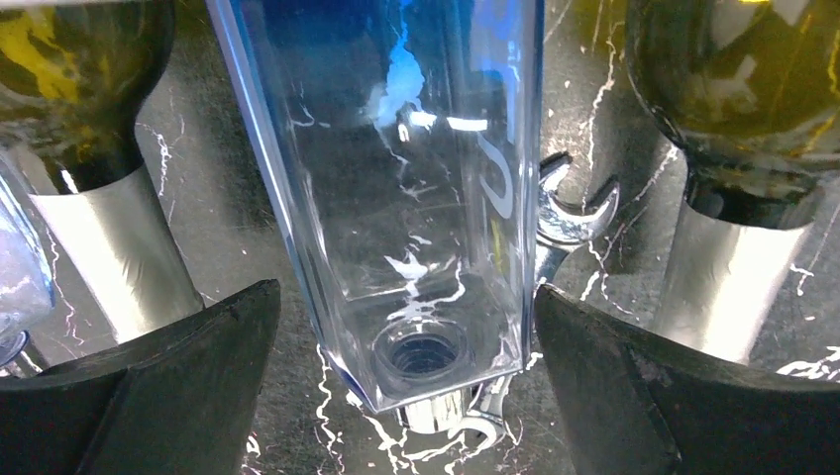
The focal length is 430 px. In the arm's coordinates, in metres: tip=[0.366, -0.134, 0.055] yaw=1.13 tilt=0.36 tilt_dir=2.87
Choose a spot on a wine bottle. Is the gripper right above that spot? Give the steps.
Wine bottle: pixel (82, 51)
Spot straight below the gripper: (409, 258)
Offset right in the picture ≈ -0.071 m
Offset up in the picture ≈ 0.079 m
Picture right, in the arm's axes = (cos(yaw), sin(yaw)) = (cos(1.13), sin(1.13)) = (0.427, 0.904)
Picture up, in the arm's axes = (-sin(yaw), cos(yaw)) = (-0.904, 0.427)
Move = offset right · picture right + offset up · picture up = -0.071 · (0.427, 0.904) + 0.079 · (-0.904, 0.427) = (-0.102, -0.030) m
Goal = tip + move = (0.366, -0.134) + (-0.102, -0.030) = (0.264, -0.164) m
Distance to move = √((-0.102)² + (-0.030)²) = 0.106 m
Lined up (within 0.02 m)? 0.106 ≥ 0.02, so no
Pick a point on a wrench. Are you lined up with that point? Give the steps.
Wrench: pixel (570, 225)
Spot straight below the gripper: (409, 258)
Offset right in the picture ≈ 0.062 m
Offset up in the picture ≈ 0.013 m
Picture right, in the arm's axes = (cos(yaw), sin(yaw)) = (cos(1.13), sin(1.13)) = (0.427, 0.904)
Picture up, in the arm's axes = (-sin(yaw), cos(yaw)) = (-0.904, 0.427)
Move = offset right · picture right + offset up · picture up = 0.062 · (0.427, 0.904) + 0.013 · (-0.904, 0.427) = (0.015, 0.062) m
Goal = tip + move = (0.366, -0.134) + (0.015, 0.062) = (0.381, -0.072) m
Distance to move = √(0.015² + 0.062²) = 0.064 m
Lined up (within 0.02 m)? 0.064 ≥ 0.02, so no
